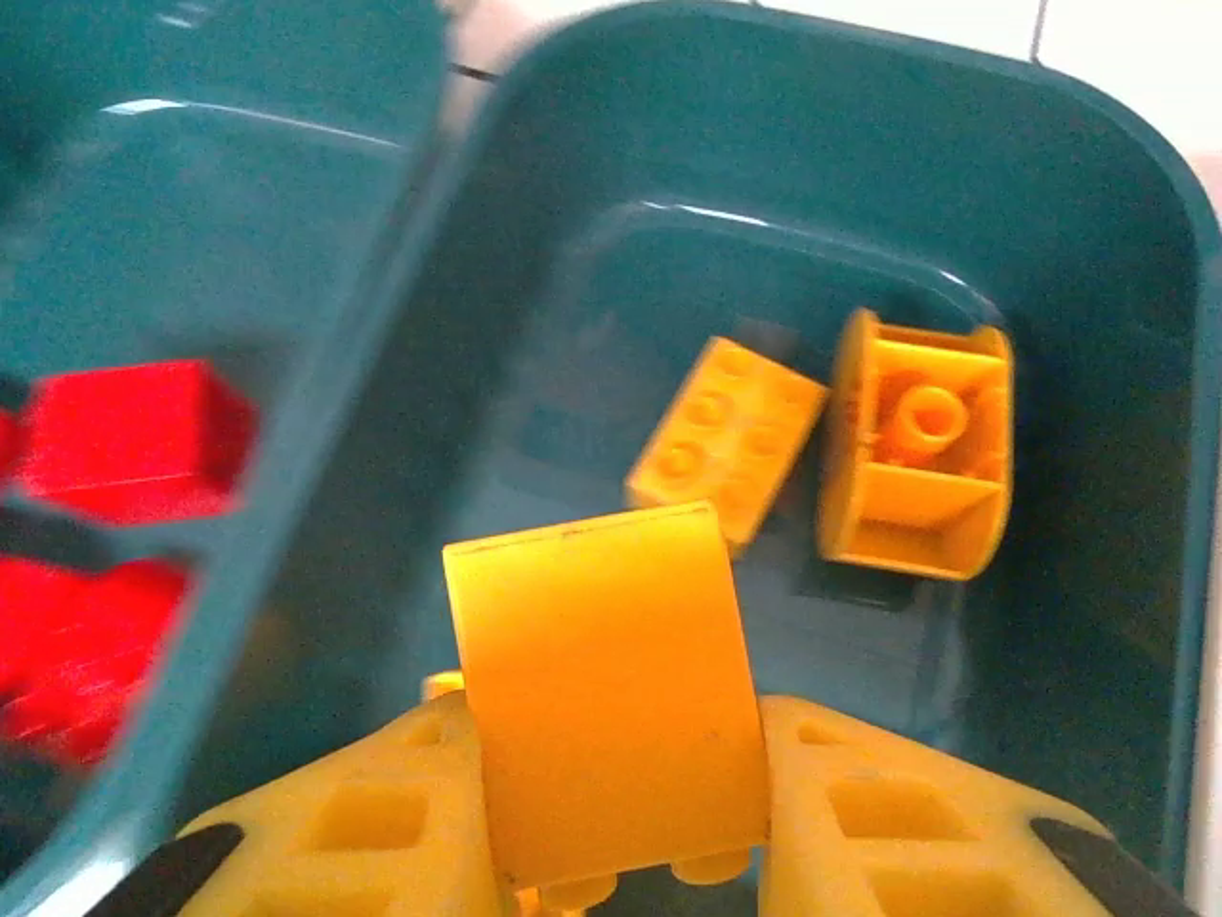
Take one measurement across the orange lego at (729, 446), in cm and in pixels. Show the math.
True size: about 3.3 cm
Endpoints: (667, 413), (783, 475)
Size in pixels = sqrt((783 - 667)^2 + (475 - 413)^2) = 132 px
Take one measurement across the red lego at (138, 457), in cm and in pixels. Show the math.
True size: about 4.1 cm
Endpoints: (129, 368), (146, 521)
Size in pixels = sqrt((146 - 129)^2 + (521 - 368)^2) = 154 px
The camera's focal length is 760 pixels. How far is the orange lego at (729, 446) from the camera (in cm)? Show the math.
Distance from the camera = focal length * true size / size in pixels = 760 * 3.3 / 132 = 19.0 cm
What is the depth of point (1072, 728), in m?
0.15
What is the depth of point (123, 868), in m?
0.12
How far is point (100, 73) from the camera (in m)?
0.24
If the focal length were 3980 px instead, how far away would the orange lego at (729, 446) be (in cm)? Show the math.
Distance from the camera = focal length * true size / size in pixels = 3980 * 3.3 / 132 = 99.5 cm
